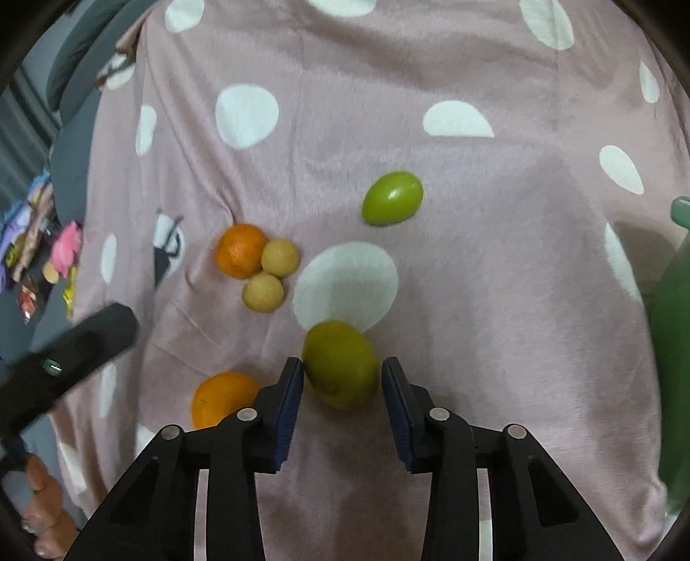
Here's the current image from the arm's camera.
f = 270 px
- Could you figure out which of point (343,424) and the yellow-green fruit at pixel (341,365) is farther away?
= point (343,424)
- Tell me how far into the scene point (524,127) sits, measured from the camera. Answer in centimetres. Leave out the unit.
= 17.5
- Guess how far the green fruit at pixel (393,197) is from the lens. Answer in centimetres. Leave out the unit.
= 16.0
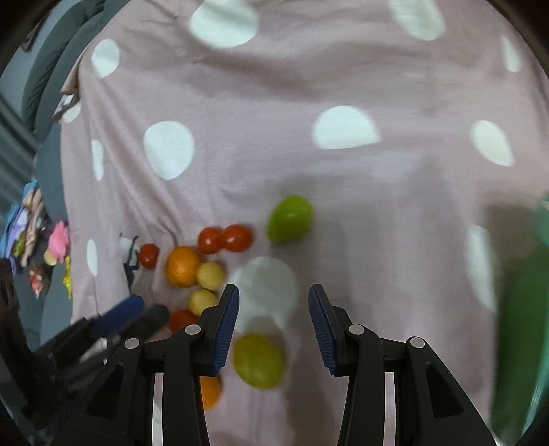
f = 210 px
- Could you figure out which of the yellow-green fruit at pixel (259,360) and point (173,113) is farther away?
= point (173,113)
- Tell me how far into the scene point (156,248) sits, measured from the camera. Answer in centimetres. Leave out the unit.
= 21.0
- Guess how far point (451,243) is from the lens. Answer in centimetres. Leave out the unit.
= 10.4
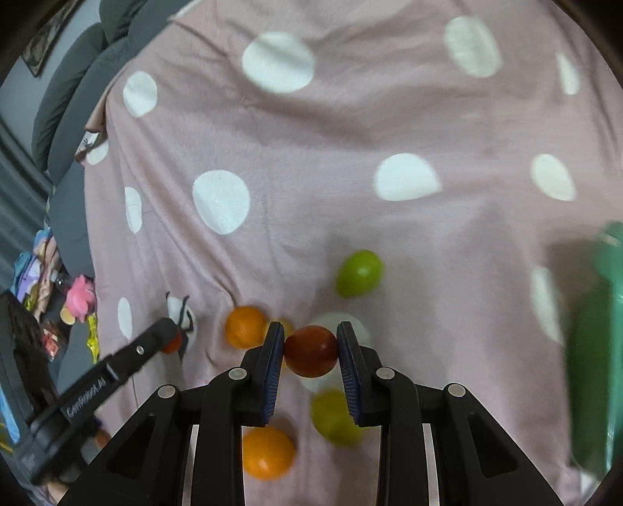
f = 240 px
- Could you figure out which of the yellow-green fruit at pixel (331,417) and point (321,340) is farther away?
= yellow-green fruit at pixel (331,417)
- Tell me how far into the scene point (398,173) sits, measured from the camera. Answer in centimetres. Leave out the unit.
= 22.3
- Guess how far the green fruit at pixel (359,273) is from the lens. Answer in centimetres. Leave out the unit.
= 18.7
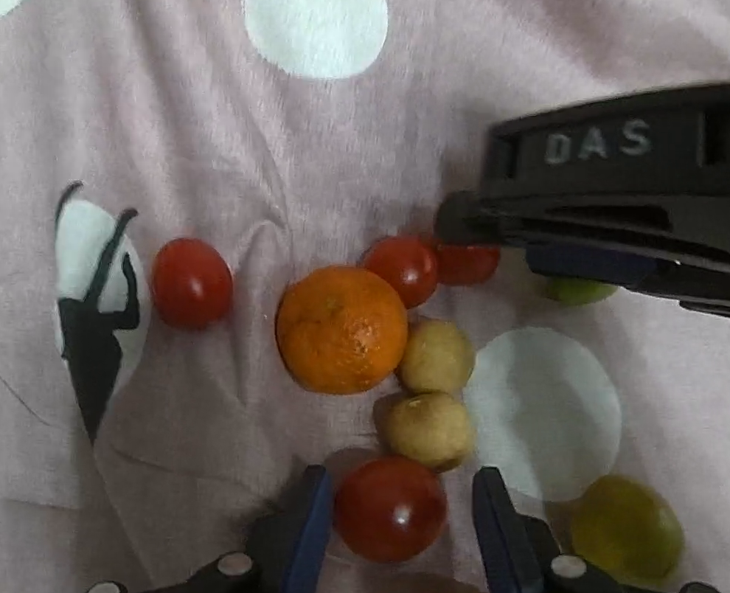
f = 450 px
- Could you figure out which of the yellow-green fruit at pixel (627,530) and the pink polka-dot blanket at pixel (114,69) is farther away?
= pink polka-dot blanket
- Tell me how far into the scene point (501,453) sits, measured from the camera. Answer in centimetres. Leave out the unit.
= 14.0
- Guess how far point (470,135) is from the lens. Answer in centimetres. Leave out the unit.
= 18.5
